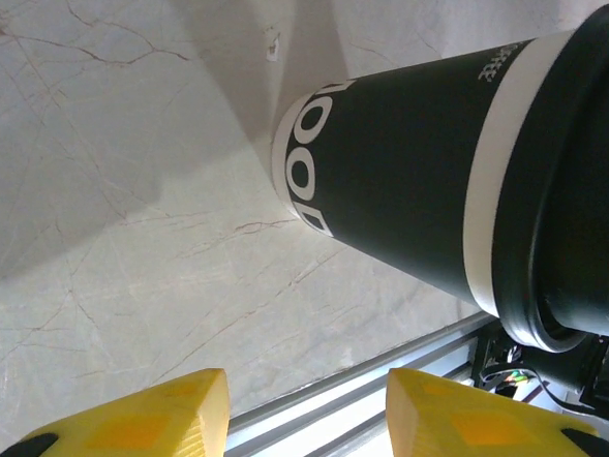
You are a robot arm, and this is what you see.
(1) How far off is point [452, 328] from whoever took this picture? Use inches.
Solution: 12.8 in.
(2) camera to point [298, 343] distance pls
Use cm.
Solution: 20.7 cm.
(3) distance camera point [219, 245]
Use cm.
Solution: 16.4 cm.
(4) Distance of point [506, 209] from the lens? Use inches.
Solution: 3.6 in.
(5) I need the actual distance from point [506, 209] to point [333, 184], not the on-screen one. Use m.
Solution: 0.063 m.
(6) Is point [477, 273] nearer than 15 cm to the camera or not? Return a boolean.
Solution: True
